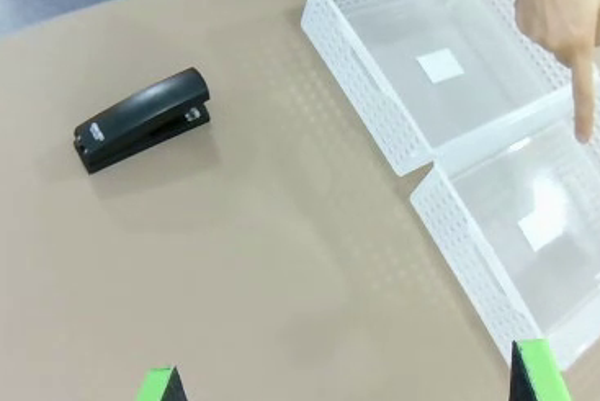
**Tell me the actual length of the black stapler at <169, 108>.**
4.7 inches

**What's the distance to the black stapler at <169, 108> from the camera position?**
18.4 inches

